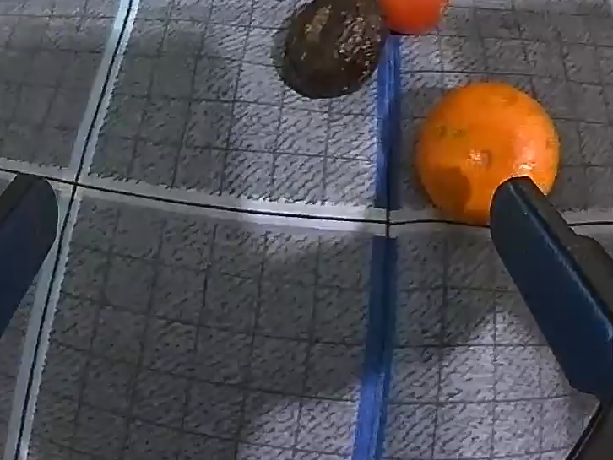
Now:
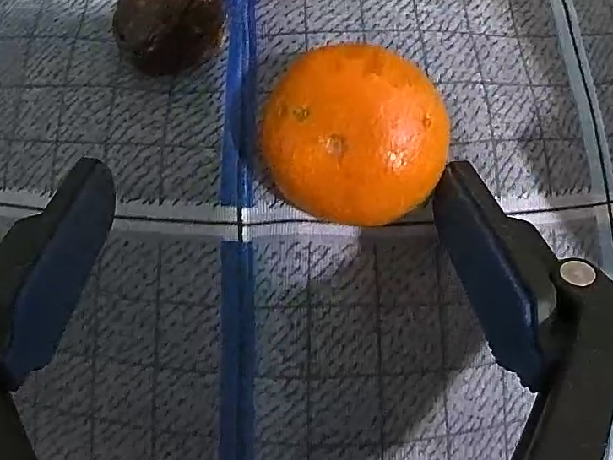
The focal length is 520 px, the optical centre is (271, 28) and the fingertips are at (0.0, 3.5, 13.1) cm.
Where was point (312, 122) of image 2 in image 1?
[466, 140]
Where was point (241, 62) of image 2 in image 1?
[388, 92]
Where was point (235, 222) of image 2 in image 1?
[384, 221]
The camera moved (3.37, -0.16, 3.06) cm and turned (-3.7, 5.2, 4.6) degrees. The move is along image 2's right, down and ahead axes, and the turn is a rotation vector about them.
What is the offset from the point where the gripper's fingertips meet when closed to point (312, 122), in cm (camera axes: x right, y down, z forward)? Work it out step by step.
Same point in image 1: (466, 140)
Lens distortion: too large to triangulate
Depth by eye ≈ 10.5 cm
Right of the camera = (x − centre x) × depth ÷ focal length = (312 − 271) × 10.5 ÷ 520 = 0.8 cm
Down from the camera = (y − centre y) × depth ÷ focal length = (122 − 28) × 10.5 ÷ 520 = 1.9 cm
From the fingertips = (right, down, depth) − fingertips = (0.8, 1.9, 10.5) − (0.0, 3.5, 13.1) = (0.8, -1.6, -2.6) cm
Between the fingers? no
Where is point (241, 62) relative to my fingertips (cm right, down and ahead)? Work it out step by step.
Same point in image 1: (388, 92)
Lens distortion: small
Corrected for the turn = (388, 92) rotated by (3.7, -5.2, -4.6) degrees = (342, 50)
Shift in x = 342 − 241 = 101 px
Pixels from centre = 342 − 271 = 71 px
Depth = (focal length × move right − pixels from centre × move ahead) ÷ shift = (520 × 3.37 − 71 × 3.06) ÷ 101 = (1752.4 − 217.26) ÷ 101 = 1535.14 ÷ 101 = 15.2 cm
Right of the camera = (x − centre x) × depth ÷ focal length = (241 − 271) × 15.2 ÷ 520 = -0.9 cm
Down from the camera = (y − centre y) × depth ÷ focal length = (62 − 28) × 15.2 ÷ 520 = 1.0 cm
From the fingertips = (right, down, depth) − fingertips = (-0.9, 1.0, 15.2) − (0.0, 3.5, 13.1) = (-0.9, -2.5, 2.1) cm
Between the fingers? no
